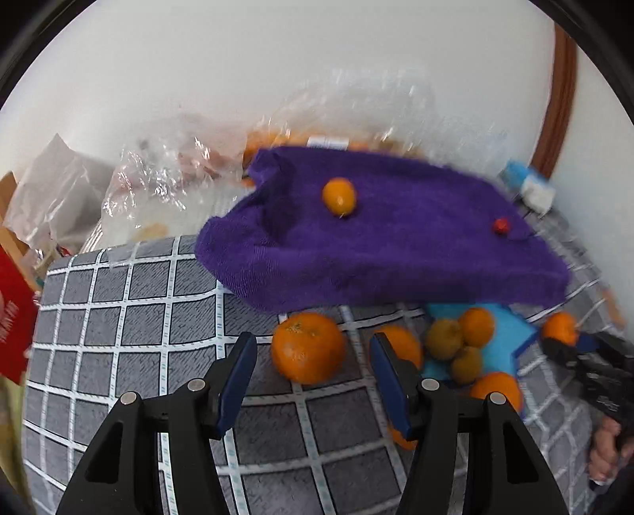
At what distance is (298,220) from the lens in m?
0.221

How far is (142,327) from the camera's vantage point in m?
0.140

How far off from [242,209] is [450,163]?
0.333 meters

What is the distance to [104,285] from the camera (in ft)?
0.494

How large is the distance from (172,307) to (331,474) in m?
0.149

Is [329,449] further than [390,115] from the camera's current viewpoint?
No

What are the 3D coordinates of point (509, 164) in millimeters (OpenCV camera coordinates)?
(497, -281, 420)

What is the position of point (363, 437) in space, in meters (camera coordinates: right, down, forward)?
(0.027, 0.089, 0.109)

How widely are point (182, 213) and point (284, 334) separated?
0.175 m

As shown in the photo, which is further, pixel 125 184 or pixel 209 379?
pixel 125 184

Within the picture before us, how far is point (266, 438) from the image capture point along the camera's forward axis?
0.106m

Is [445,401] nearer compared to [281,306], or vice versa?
[445,401]

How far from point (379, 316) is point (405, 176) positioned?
0.221 metres

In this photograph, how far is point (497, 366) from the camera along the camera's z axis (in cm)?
13.6

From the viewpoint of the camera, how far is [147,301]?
15.3 centimetres

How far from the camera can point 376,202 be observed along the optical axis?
0.255 meters

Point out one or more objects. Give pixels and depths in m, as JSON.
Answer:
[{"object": "large orange", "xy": [308, 348], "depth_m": 0.117}]

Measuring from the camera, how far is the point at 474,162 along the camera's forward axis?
14.24 inches
